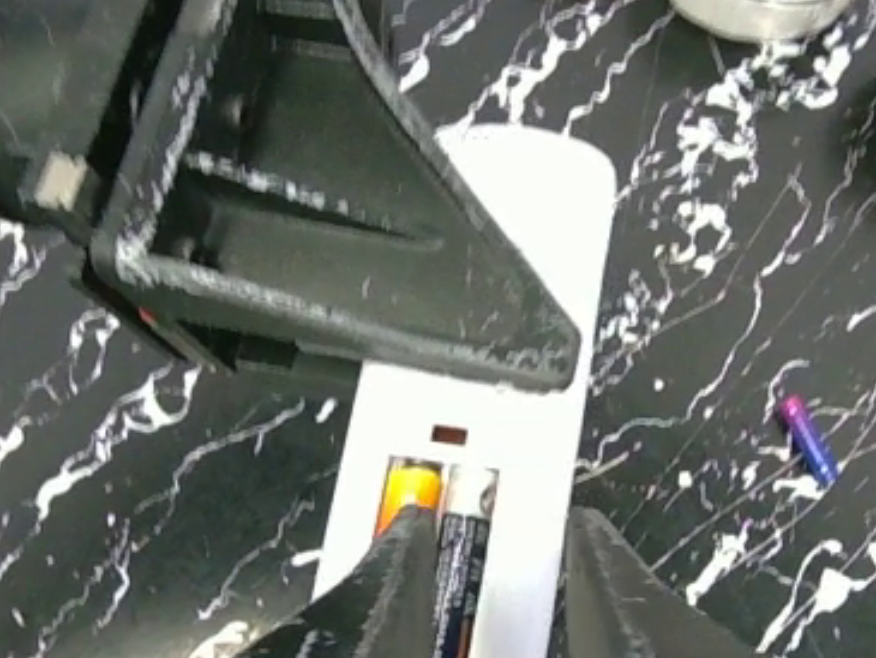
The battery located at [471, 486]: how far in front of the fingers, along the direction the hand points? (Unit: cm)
2 centimetres forward.
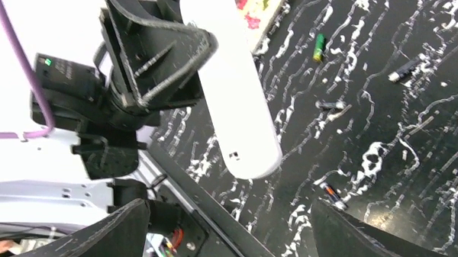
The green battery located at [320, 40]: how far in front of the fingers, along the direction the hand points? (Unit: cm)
37 centimetres forward.
